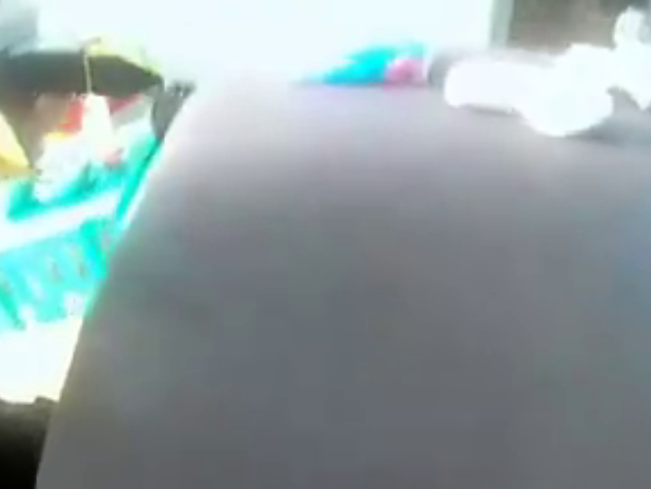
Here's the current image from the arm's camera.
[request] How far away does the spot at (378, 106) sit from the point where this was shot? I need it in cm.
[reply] 38.8
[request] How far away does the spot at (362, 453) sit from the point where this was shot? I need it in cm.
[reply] 16.0
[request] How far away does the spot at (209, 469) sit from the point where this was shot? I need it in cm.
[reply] 16.2
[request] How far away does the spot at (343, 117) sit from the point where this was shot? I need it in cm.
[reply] 37.4
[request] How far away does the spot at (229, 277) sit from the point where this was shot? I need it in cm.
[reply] 24.2
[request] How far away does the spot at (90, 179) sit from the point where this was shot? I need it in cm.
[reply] 124.3
